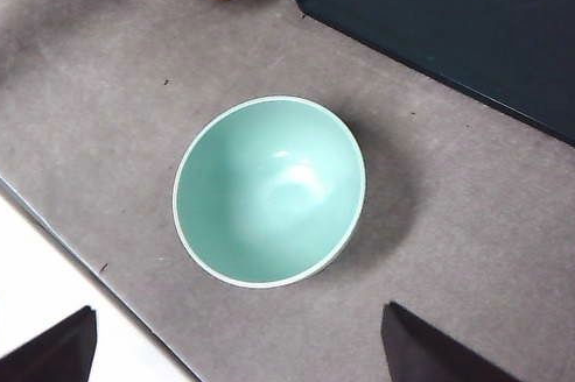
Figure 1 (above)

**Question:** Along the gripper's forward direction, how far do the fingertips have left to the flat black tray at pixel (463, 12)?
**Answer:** 274 mm

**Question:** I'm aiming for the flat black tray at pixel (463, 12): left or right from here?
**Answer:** right

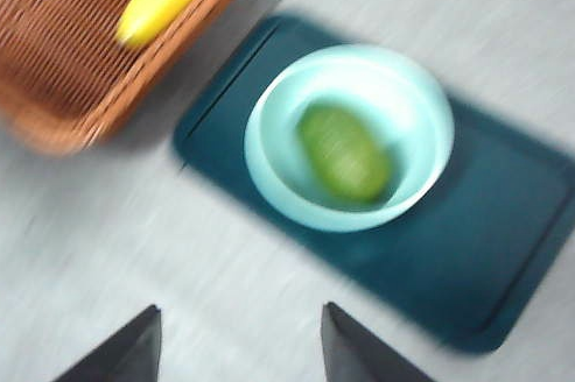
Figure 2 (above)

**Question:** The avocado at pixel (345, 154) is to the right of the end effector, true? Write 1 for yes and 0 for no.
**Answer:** 1

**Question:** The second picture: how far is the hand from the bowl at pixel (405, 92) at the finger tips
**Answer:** 262 mm

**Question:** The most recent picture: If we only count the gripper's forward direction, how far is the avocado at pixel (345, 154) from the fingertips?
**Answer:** 208 mm

